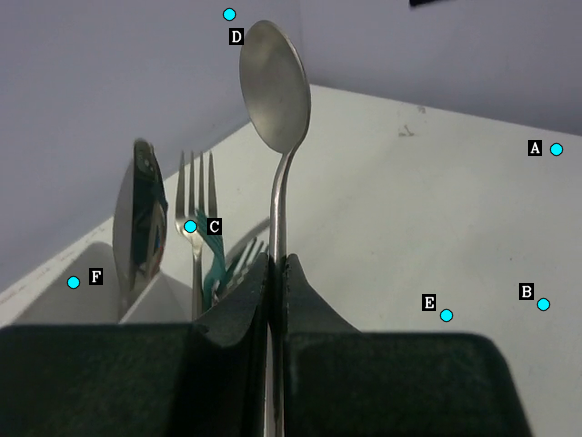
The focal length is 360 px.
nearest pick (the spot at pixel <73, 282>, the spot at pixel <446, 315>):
The spot at pixel <73, 282>.
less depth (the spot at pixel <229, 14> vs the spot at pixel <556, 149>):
The spot at pixel <556, 149>.
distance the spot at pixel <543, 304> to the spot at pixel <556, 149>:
27.0 centimeters.
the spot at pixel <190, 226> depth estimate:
22.9 centimeters.
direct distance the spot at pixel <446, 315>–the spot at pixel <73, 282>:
30.0 centimeters.
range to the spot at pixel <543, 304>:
31.6 centimeters.
